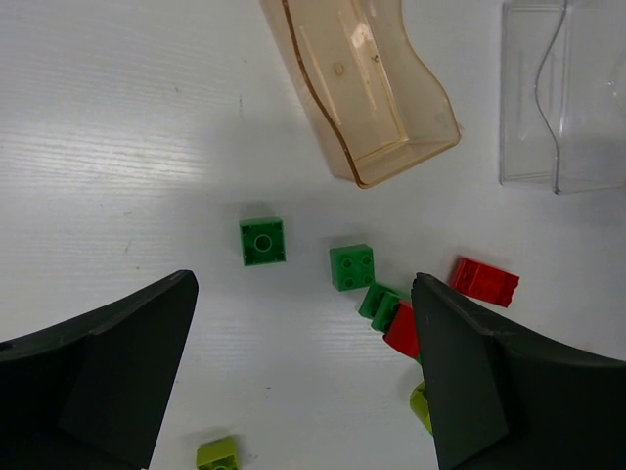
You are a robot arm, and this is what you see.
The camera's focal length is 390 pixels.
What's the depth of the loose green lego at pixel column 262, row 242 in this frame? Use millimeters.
285 mm
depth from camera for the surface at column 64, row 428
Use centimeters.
7 cm
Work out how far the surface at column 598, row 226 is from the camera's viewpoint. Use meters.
0.39 m
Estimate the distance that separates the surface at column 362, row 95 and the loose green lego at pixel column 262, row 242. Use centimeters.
14 cm
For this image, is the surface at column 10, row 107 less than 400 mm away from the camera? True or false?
true
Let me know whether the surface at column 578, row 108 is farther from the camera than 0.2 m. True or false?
true
